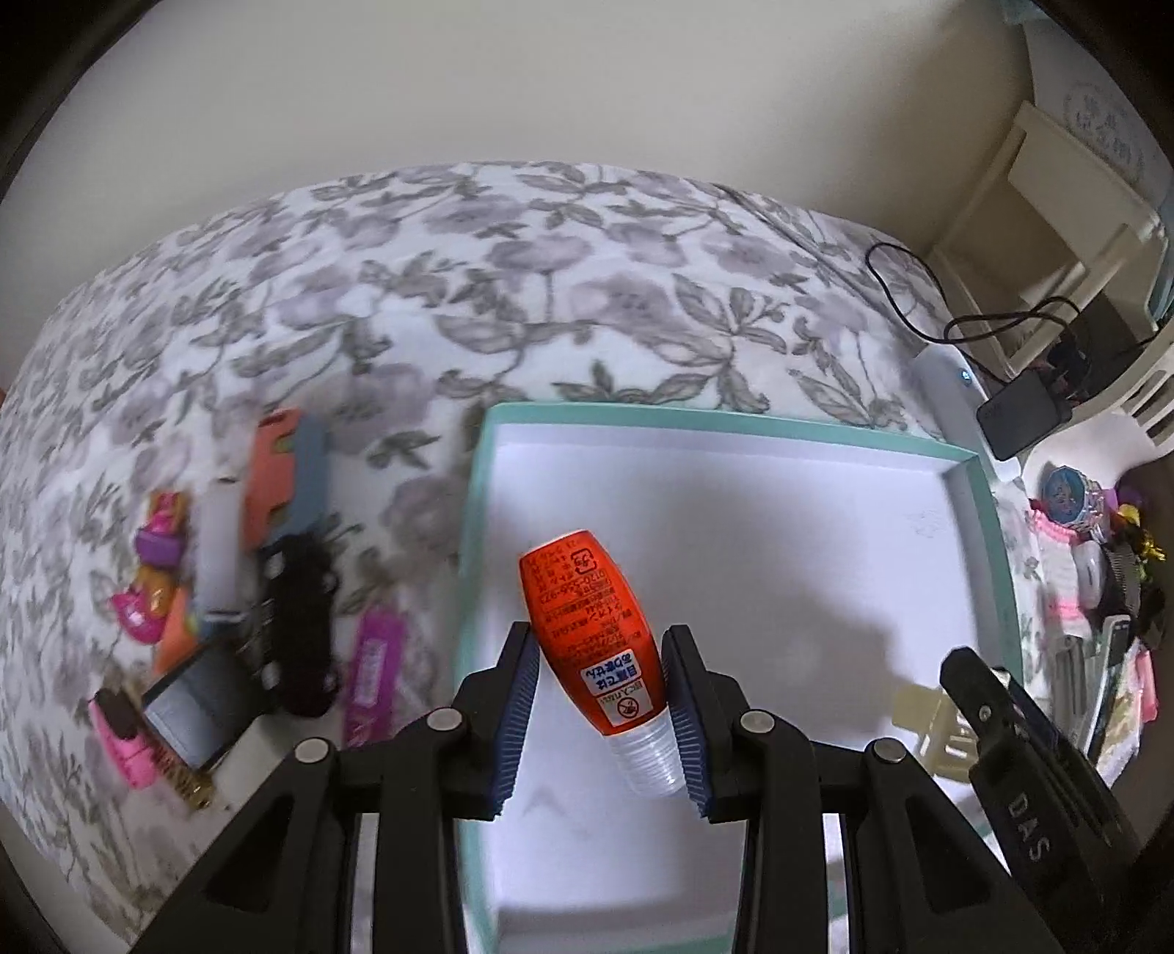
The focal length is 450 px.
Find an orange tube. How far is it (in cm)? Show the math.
Position in the image: (588, 624)
Opposite edges: (545, 657), (641, 611)
Span in pixels = √((641 - 545)² + (657 - 611)²) = 106 px
Physical span ≈ 2.7 cm
Distance = focal length · physical span / span in pixels = 450 · 2.7 / 106 = 11.5 cm
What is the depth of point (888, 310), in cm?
29.0
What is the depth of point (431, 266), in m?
0.25
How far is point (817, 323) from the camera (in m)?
0.27
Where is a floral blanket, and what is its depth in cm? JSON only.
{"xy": [401, 303], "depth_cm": 23.3}
